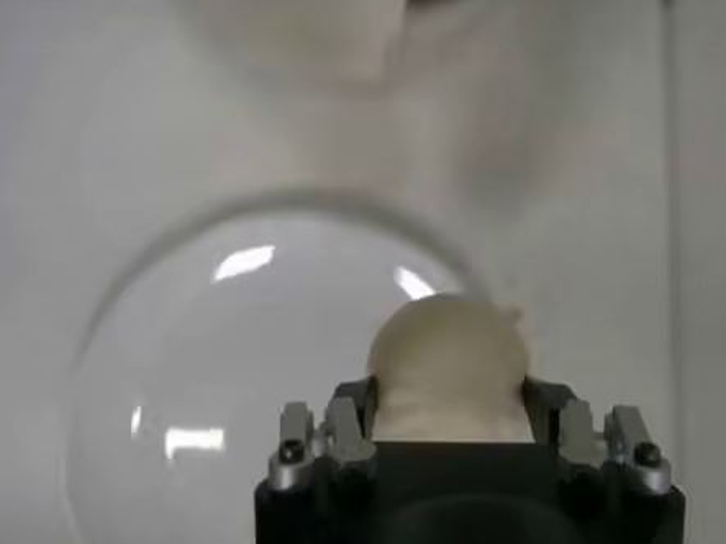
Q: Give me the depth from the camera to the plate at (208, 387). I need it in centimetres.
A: That's 42.4 cm.
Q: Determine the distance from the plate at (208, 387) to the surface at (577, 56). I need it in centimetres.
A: Just about 42.9 cm.
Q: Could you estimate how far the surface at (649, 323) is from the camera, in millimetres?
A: Roughly 459 mm from the viewpoint.
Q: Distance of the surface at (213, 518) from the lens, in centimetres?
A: 41.8 cm or so.
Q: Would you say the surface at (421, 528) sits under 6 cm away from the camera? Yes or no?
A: no
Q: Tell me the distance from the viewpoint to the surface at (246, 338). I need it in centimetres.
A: I'd estimate 42.8 cm.
